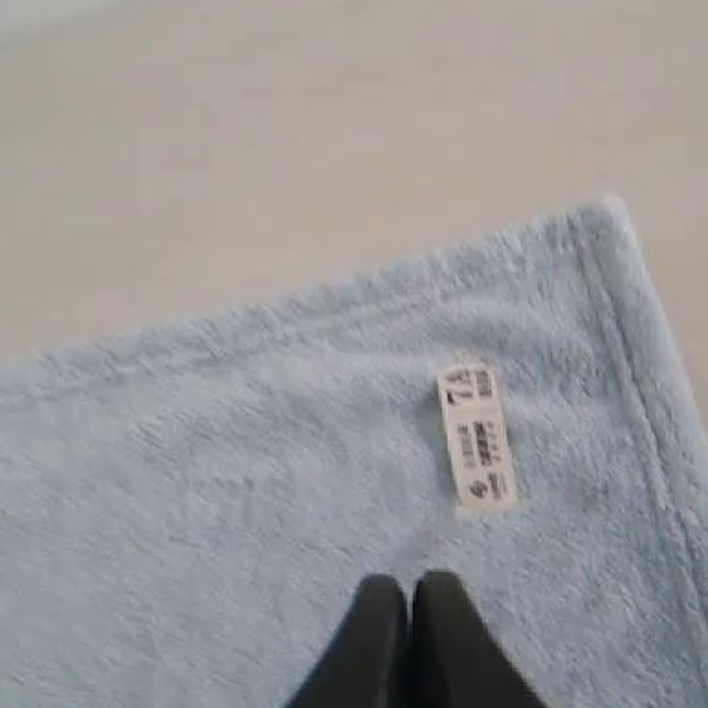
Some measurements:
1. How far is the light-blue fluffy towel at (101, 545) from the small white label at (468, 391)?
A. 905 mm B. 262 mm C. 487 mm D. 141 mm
D. 141 mm
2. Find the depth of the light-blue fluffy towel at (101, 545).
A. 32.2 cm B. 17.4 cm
A. 32.2 cm
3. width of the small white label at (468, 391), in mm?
20 mm.
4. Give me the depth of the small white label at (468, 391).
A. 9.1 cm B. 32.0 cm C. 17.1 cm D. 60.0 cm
B. 32.0 cm
